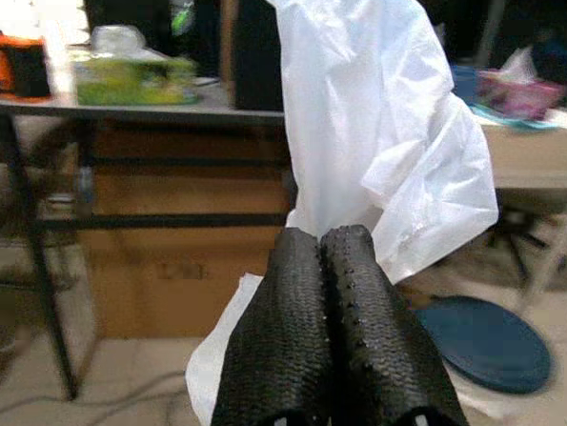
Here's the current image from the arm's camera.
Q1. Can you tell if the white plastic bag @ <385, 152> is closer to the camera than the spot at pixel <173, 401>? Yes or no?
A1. Yes

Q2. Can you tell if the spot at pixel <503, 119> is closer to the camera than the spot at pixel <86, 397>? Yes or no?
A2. Yes

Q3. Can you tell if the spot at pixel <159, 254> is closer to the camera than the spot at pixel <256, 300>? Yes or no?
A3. No

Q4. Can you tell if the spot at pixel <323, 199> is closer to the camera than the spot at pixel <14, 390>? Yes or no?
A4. Yes

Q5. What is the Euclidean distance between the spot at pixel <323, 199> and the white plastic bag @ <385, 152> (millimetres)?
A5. The distance is about 24mm.

